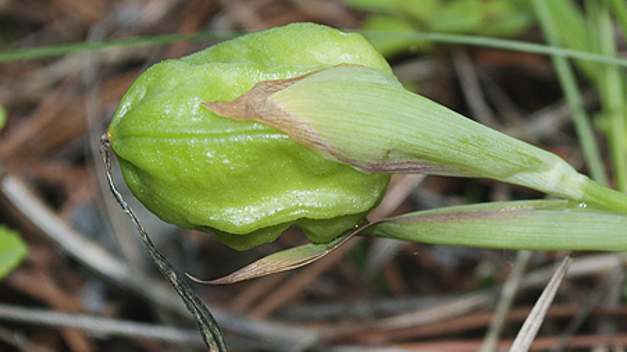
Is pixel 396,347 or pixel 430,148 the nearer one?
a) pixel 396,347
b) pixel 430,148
b)
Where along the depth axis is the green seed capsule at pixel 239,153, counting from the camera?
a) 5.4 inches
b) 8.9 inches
a)
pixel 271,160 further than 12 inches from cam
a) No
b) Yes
a)
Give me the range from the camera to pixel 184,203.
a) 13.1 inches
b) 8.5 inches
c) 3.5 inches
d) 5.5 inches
d)
